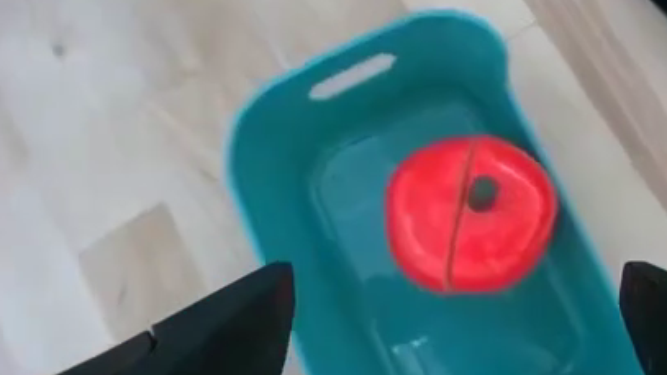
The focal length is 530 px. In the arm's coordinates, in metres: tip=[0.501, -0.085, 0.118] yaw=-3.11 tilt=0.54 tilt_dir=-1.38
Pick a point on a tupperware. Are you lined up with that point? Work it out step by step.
Tupperware: pixel (279, 194)
Where the gripper would land: (464, 292)
Gap right in the picture ≈ -0.071 m
Gap up in the picture ≈ 0.038 m
Picture right, in the arm's axes = (cos(yaw), sin(yaw)) = (cos(-3.11), sin(-3.11)) = (-1.000, -0.032)
Picture up, in the arm's axes = (-sin(yaw), cos(yaw)) = (0.032, -1.000)
Move = gap right · picture right + gap up · picture up = -0.071 · (-1.000, -0.032) + 0.038 · (0.032, -1.000) = (0.072, -0.036) m
Goal = tip + move = (0.501, -0.085) + (0.072, -0.036) = (0.573, -0.121) m
Length of the move = √(0.072² + (-0.036)²) = 0.080 m
Lined up (within 0.02 m)? 0.080 ≥ 0.02, so no
